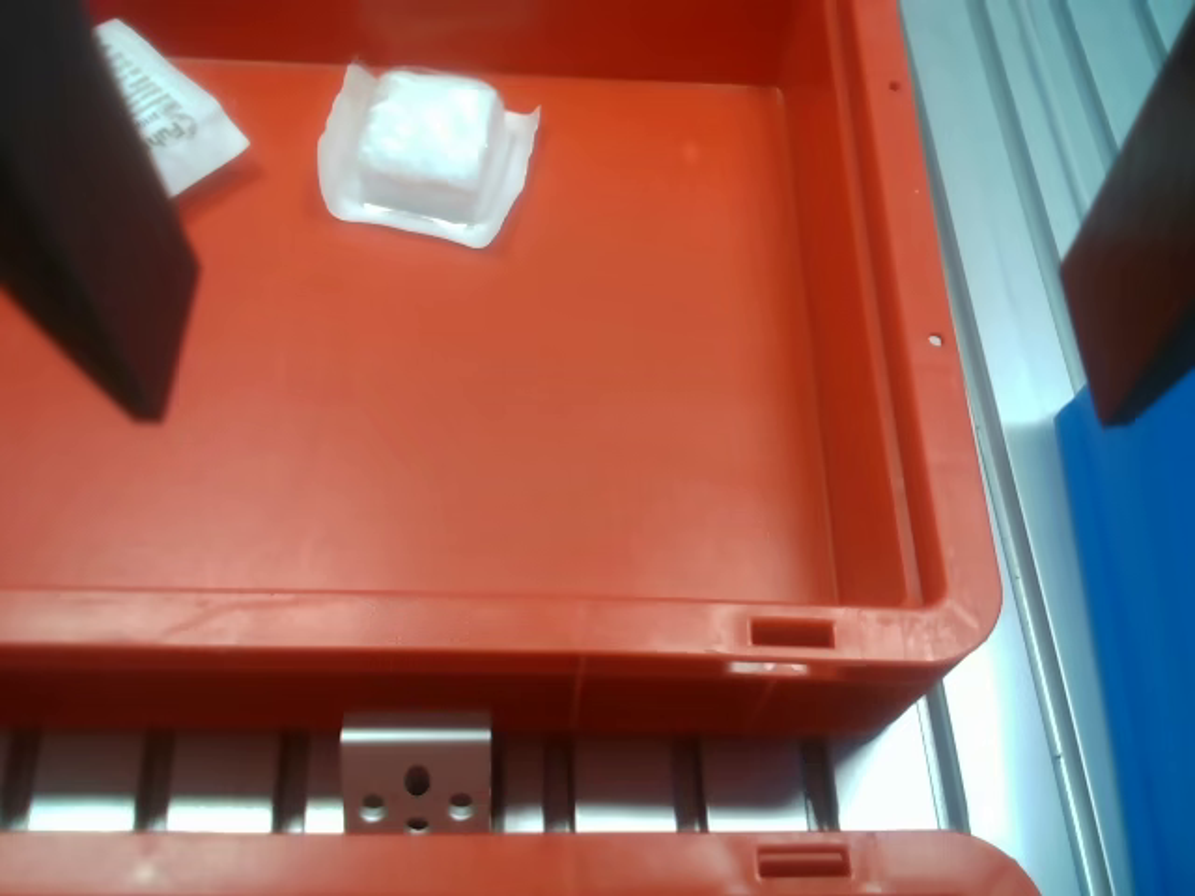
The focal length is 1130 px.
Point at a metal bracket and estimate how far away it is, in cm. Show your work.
Location: (413, 766)
Edge pixels: (342, 773), (490, 773)
Apparent size = 490 − 342 = 148 px
True size ≈ 4.0 cm
Depth = focal length × true size ÷ apparent size = 1130 × 4.0 ÷ 148 = 30.5 cm
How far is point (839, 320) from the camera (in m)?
0.394
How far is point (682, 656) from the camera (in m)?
0.286
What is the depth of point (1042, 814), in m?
0.352
